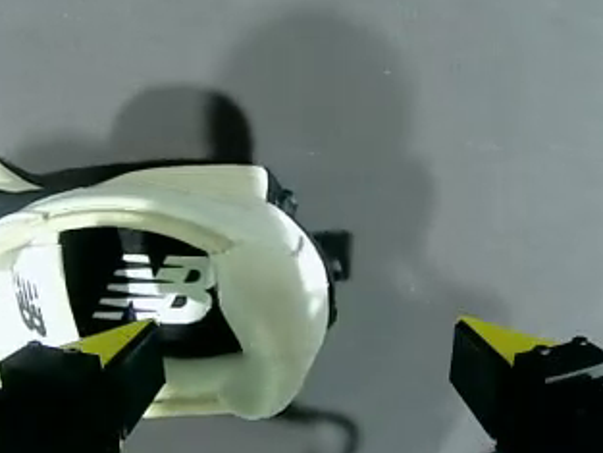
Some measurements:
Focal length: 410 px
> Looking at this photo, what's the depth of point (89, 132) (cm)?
Roughly 18.7cm from the viewpoint.
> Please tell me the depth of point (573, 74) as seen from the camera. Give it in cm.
About 22.8cm.
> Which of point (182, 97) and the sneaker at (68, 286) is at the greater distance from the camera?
Point (182, 97) is the more distant one.
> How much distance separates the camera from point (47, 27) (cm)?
Maybe 17.0cm.
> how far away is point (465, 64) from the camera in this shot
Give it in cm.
About 21.3cm.
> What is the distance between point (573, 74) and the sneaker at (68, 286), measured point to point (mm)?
About 317mm.
